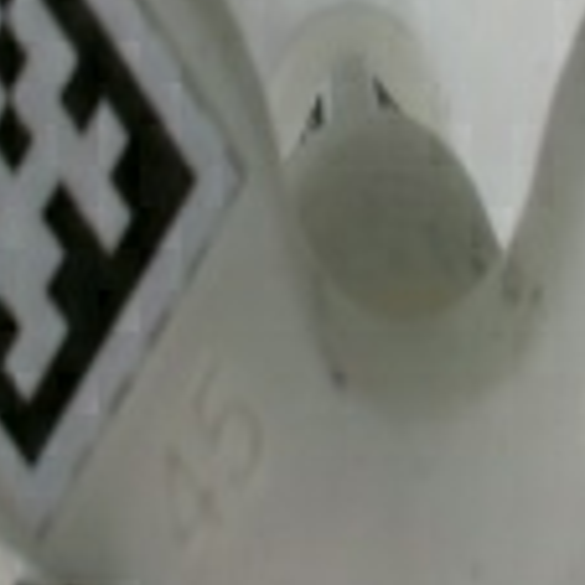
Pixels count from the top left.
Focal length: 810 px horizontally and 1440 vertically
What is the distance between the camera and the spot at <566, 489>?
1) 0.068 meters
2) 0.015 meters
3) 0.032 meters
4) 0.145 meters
1
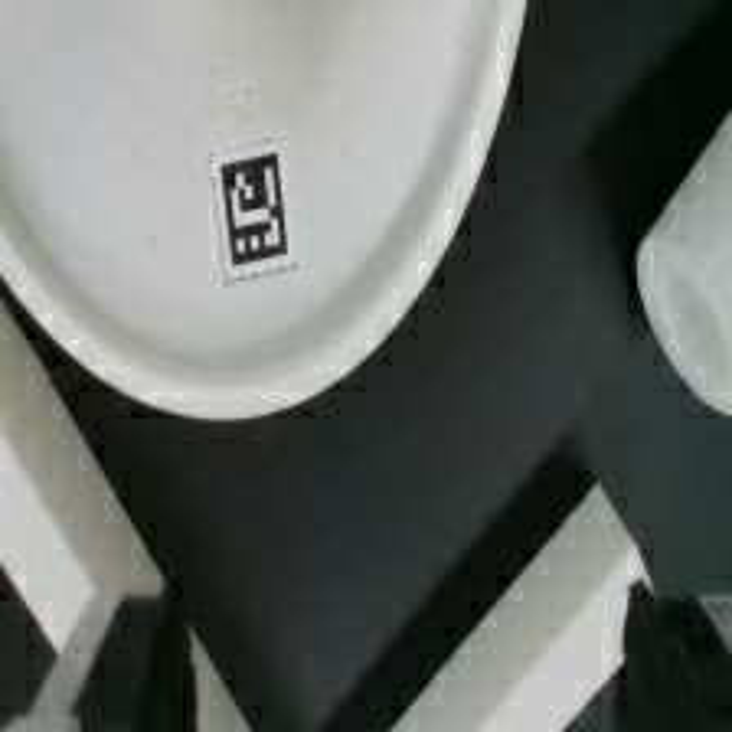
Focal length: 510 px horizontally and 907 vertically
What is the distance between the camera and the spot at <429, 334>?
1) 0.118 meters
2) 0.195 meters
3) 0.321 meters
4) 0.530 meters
2
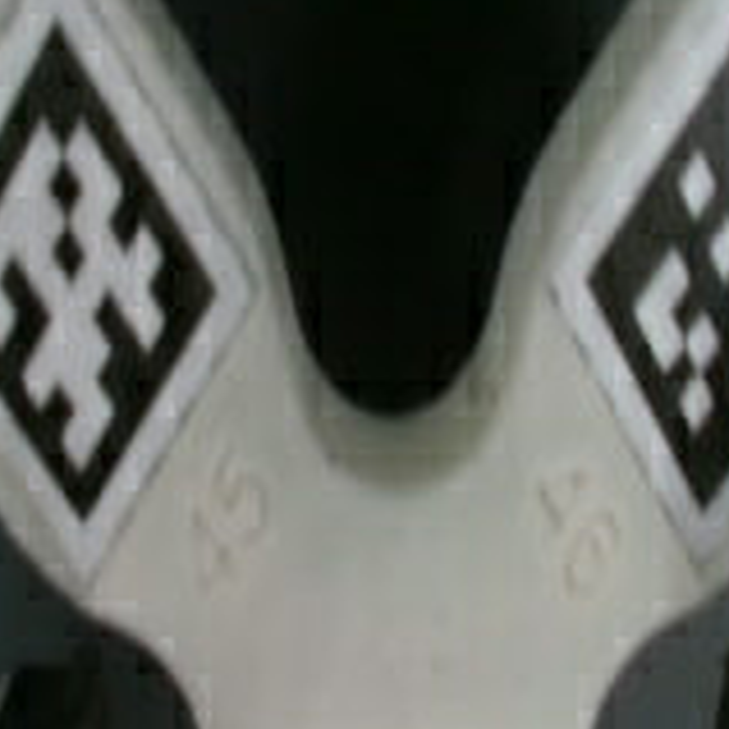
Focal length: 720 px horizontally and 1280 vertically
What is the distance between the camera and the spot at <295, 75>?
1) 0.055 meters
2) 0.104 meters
2
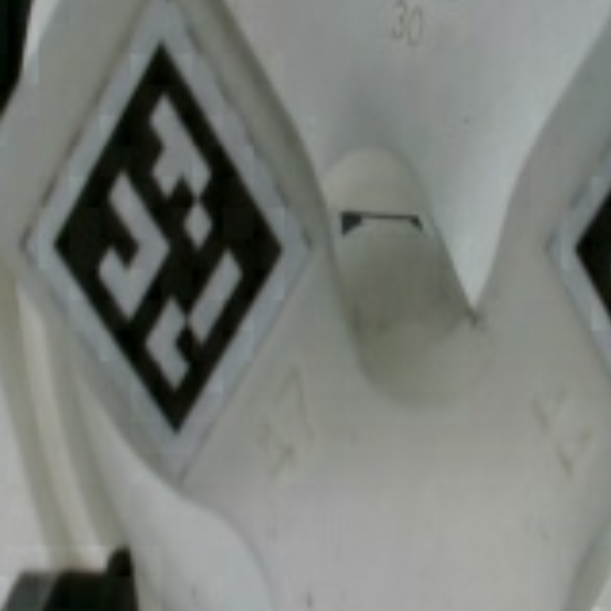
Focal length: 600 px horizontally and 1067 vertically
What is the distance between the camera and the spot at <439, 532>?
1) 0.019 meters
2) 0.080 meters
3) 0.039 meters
2
